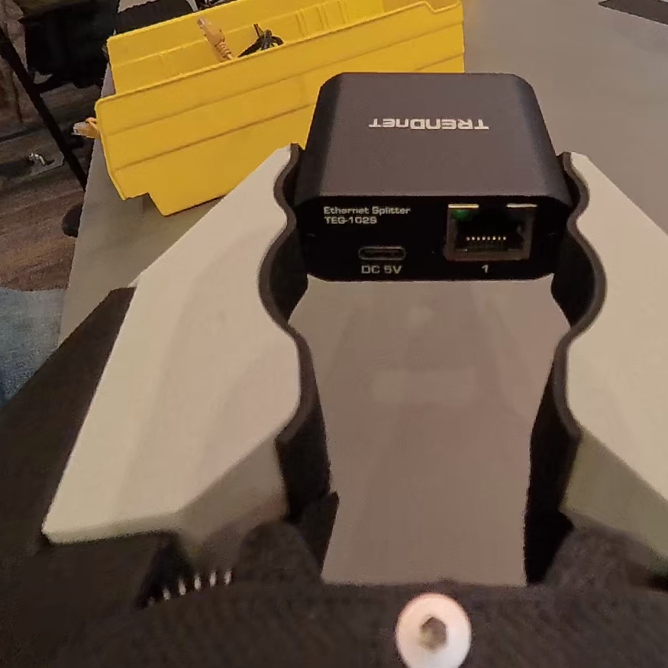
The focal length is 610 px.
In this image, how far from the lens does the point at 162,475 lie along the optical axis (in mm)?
74

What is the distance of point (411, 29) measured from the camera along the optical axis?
0.431m

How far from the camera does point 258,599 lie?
0.059 meters

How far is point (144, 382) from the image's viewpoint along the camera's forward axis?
8.3 centimetres

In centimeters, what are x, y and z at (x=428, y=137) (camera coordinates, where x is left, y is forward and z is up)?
(-2.0, 11.9, 4.1)

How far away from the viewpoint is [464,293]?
0.336 meters

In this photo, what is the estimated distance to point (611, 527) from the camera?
0.070 m

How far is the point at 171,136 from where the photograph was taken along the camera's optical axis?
1.457 feet

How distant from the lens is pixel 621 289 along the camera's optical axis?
8.7 centimetres

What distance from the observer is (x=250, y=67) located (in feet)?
1.383
